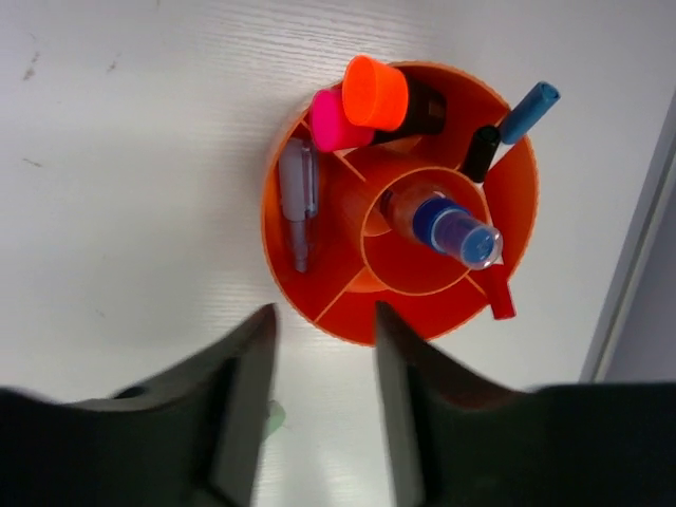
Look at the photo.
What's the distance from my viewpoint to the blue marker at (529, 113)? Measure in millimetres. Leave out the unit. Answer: 196
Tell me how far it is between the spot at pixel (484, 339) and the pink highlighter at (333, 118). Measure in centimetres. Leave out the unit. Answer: 27.7
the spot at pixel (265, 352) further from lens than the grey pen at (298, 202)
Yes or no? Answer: No.
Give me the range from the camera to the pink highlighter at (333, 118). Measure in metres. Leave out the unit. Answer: 0.182
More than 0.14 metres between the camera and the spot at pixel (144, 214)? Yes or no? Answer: Yes.
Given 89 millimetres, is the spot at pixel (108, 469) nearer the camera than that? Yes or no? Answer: Yes.
